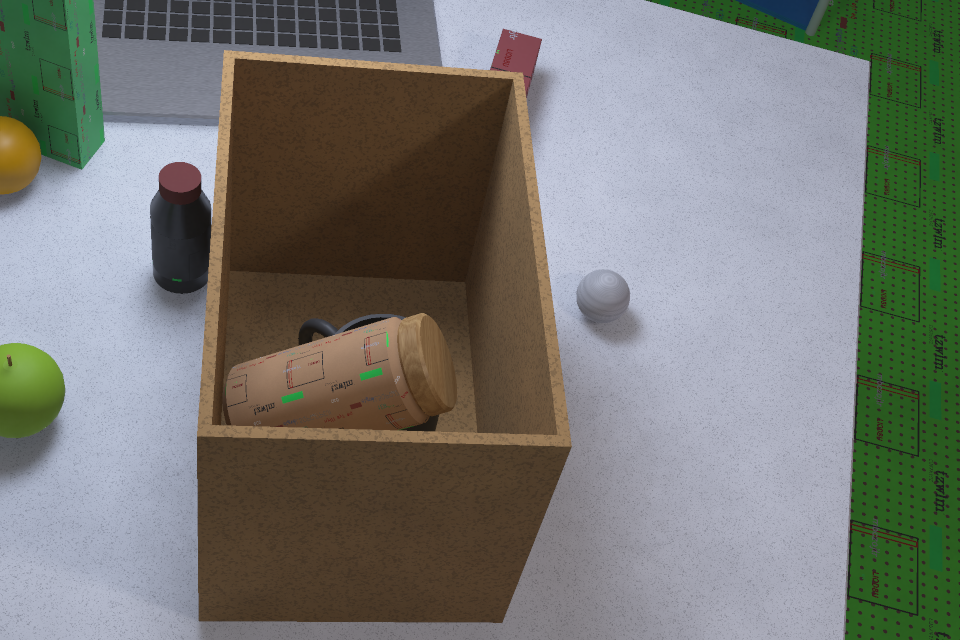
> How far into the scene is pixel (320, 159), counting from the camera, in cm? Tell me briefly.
About 95.4 centimetres.
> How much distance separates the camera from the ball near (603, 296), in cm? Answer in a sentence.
It's roughly 104.3 centimetres from the lens.
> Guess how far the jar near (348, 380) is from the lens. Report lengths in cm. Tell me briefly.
About 80.0 centimetres.
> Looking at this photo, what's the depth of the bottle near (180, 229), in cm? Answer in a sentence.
That's 96.9 centimetres.
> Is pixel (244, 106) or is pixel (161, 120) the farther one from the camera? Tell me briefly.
Looks like pixel (161, 120).
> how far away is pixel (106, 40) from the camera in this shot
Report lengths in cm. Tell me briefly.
Close to 116.7 centimetres.
